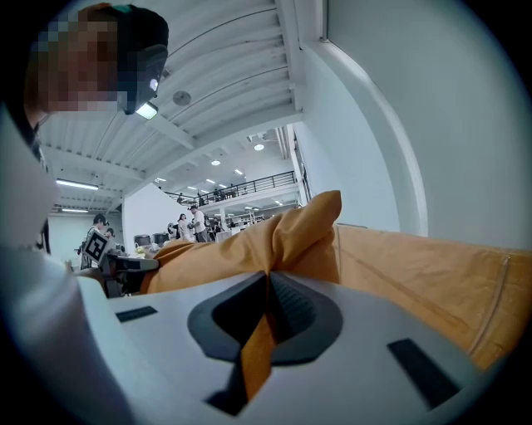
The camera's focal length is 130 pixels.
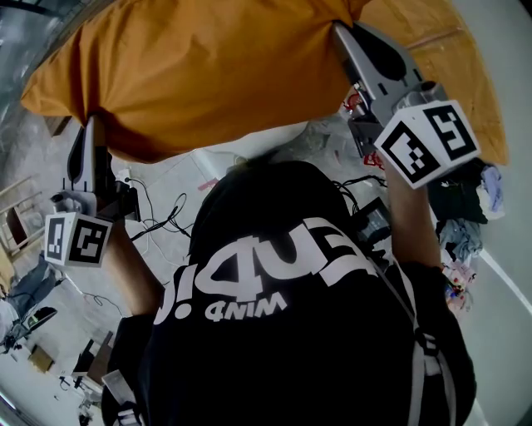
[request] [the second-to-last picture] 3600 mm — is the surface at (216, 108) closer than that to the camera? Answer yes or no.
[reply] Yes
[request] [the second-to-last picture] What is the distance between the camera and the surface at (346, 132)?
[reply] Close to 708 mm.
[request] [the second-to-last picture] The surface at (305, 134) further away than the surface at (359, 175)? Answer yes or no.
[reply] Yes
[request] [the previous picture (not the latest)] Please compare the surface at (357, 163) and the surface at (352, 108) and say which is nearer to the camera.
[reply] the surface at (352, 108)
